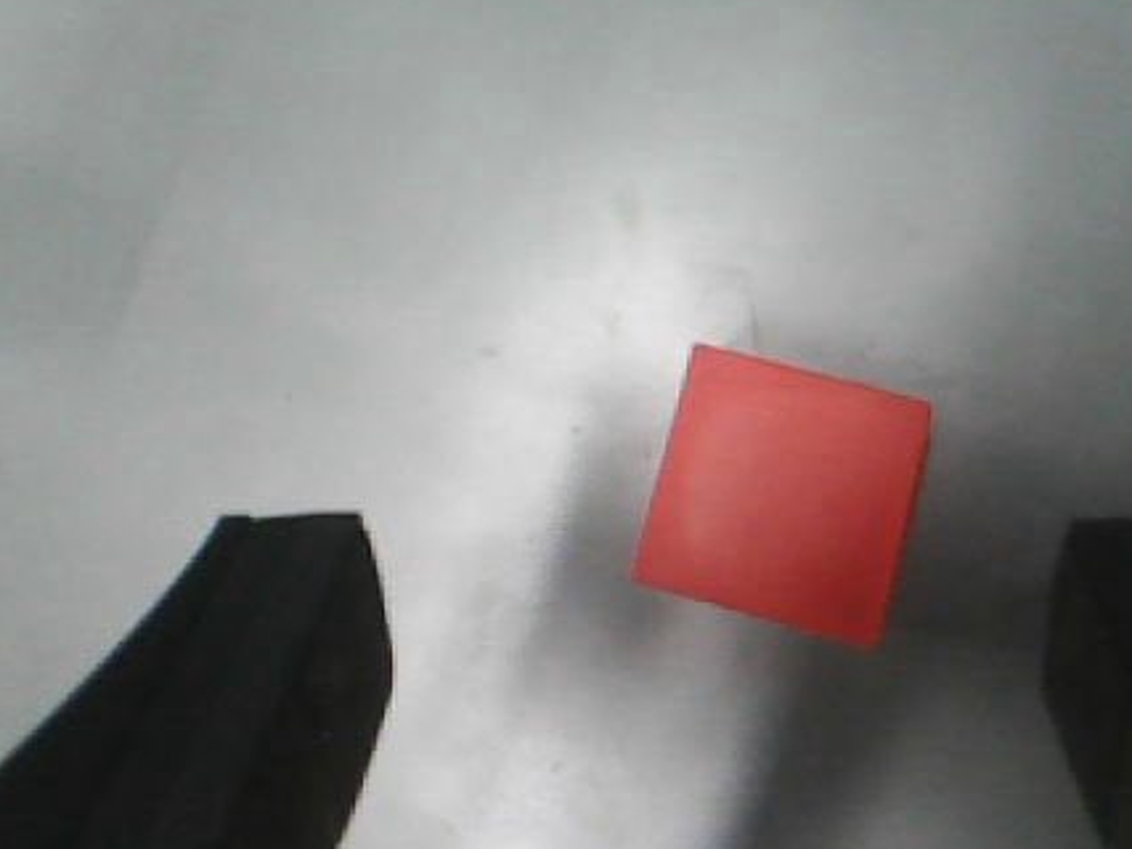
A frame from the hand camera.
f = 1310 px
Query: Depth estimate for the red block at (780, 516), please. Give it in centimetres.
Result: Estimated at 18.0 cm.
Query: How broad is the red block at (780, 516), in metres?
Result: Close to 0.034 m.
